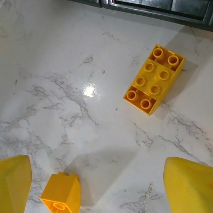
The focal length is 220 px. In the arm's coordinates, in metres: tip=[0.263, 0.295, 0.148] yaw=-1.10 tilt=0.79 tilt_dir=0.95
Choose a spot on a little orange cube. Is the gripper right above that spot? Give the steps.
Little orange cube: pixel (61, 194)
Spot straight below the gripper: (155, 152)
Offset right in the image ≈ -0.091 m
Offset up in the image ≈ -0.041 m
Image right, in the arm's axes = (cos(yaw), sin(yaw)) = (cos(-1.10), sin(-1.10)) = (0.454, -0.891)
Image up, in the arm's axes = (-sin(yaw), cos(yaw)) = (0.891, 0.454)
Move = offset right * image right + offset up * image up = -0.091 * (0.454, -0.891) + (-0.041) * (0.891, 0.454) = (-0.078, 0.062) m
New position = tip + move = (0.263, 0.295) + (-0.078, 0.062) = (0.185, 0.357) m
Distance to move = sqrt((-0.078)^2 + 0.062^2) = 0.100 m
Lined up (within 0.02 m)? 0.100 >= 0.02, so no
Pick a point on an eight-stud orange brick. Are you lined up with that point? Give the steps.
Eight-stud orange brick: pixel (154, 79)
Spot straight below the gripper: (155, 152)
Offset right in the image ≈ 0.007 m
Offset up in the image ≈ 0.068 m
Image right, in the arm's axes = (cos(yaw), sin(yaw)) = (cos(-1.10), sin(-1.10)) = (0.454, -0.891)
Image up, in the arm's axes = (-sin(yaw), cos(yaw)) = (0.891, 0.454)
Move = offset right * image right + offset up * image up = 0.007 * (0.454, -0.891) + 0.068 * (0.891, 0.454) = (0.064, 0.025) m
New position = tip + move = (0.263, 0.295) + (0.064, 0.025) = (0.327, 0.320) m
Distance to move = sqrt(0.064^2 + 0.025^2) = 0.069 m
Lined up (within 0.02 m)? 0.069 >= 0.02, so no
